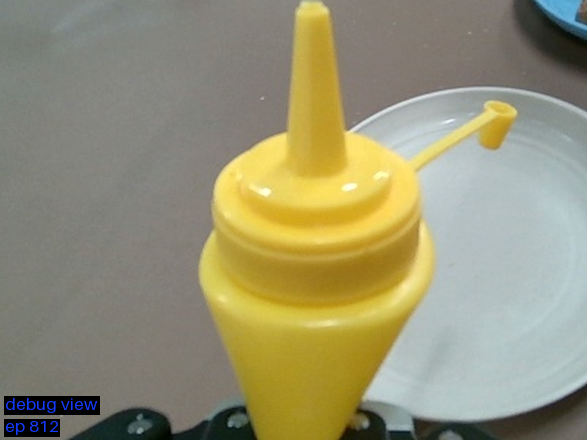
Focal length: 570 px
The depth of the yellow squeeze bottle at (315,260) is 8.7 cm.
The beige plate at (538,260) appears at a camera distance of 28.1 cm.
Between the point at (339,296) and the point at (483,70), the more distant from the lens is the point at (483,70).
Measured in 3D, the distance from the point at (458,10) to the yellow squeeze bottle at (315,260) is 39.3 cm.
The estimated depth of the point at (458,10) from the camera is 42.0 cm.
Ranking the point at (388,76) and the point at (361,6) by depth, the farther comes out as the point at (361,6).
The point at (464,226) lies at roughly 30.8 cm from the camera.
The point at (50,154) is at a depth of 49.5 cm.
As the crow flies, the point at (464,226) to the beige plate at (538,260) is 4.5 cm.
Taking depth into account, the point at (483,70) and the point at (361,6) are 13.9 cm apart.
